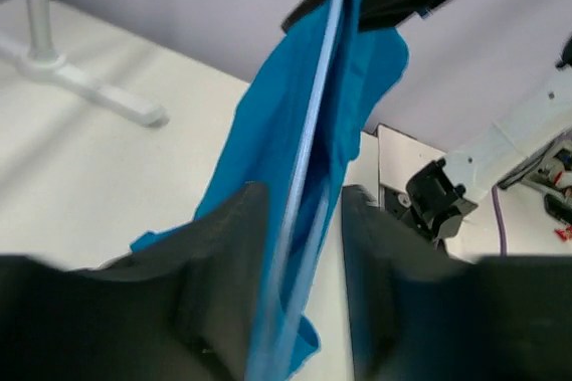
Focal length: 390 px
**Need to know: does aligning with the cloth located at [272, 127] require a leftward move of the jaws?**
yes

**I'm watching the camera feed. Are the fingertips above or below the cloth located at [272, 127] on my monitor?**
below

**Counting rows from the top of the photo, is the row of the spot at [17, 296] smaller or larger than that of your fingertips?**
larger

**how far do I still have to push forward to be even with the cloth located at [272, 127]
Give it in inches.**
2.5

